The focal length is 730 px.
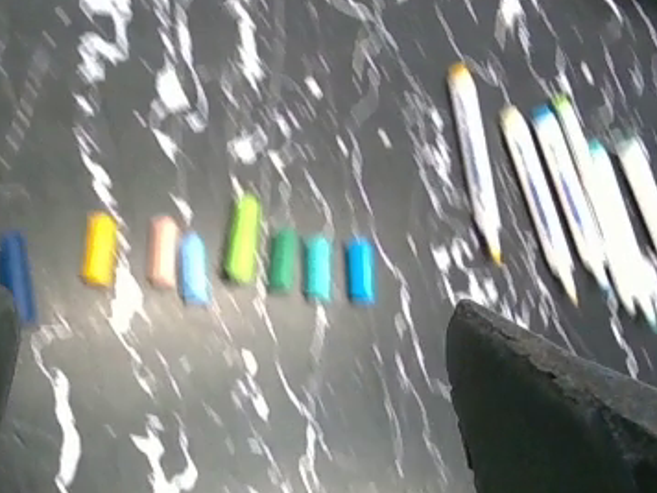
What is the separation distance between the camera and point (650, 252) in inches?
18.43

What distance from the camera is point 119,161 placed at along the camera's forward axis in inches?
13.77

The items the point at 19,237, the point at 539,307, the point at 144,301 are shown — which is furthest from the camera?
the point at 539,307

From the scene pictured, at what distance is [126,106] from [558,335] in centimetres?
27.1

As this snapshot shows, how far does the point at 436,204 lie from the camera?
1.364ft

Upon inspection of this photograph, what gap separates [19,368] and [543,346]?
26.6 cm

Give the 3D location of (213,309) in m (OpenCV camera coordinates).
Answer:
(-0.057, 0.031, 0.356)

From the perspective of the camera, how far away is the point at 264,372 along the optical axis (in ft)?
1.183

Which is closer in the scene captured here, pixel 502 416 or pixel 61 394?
pixel 502 416

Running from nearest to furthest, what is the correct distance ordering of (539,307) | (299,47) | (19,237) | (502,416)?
(502,416) → (19,237) → (299,47) → (539,307)

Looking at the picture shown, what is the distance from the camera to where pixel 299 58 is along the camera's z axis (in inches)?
15.73

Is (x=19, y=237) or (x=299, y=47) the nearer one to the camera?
(x=19, y=237)

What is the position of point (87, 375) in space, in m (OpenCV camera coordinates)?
(-0.112, 0.060, 0.327)

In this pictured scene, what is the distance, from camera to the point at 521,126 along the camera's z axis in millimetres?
437

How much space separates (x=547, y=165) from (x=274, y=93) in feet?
0.569

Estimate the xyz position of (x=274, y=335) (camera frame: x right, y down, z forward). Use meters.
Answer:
(-0.028, 0.044, 0.366)

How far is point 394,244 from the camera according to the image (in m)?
0.401

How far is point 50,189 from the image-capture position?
0.335 metres

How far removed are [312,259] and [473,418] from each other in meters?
0.240

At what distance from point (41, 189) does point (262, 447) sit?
0.164m

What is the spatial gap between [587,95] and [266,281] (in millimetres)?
247

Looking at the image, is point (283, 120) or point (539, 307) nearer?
point (283, 120)

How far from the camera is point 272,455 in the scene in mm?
355
